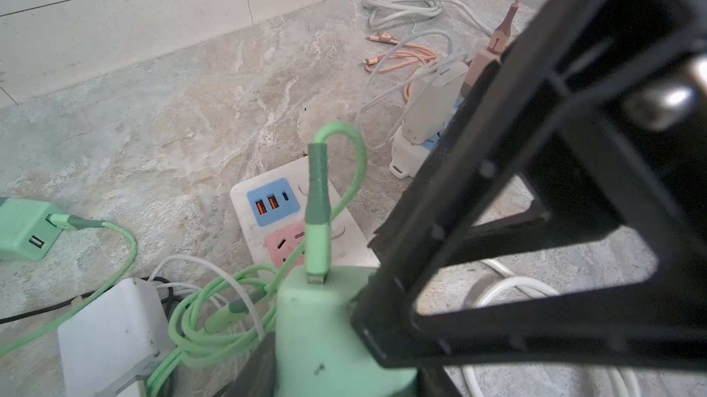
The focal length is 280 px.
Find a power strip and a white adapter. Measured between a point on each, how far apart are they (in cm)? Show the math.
Power strip: at (270, 216), depth ≈ 21.8 cm
White adapter: at (115, 343), depth ≈ 16.4 cm
Offset in the image plane ≈ 9.9 cm
Depth offset = 21.8 - 16.4 = 5.4 cm
Distance = sqrt(offset in the image plane^2 + depth offset^2) = sqrt(9.9^2 + 5.4^2) = 11.3 cm
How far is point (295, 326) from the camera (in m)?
0.078
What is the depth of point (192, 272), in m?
0.223
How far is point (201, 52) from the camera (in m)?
0.407
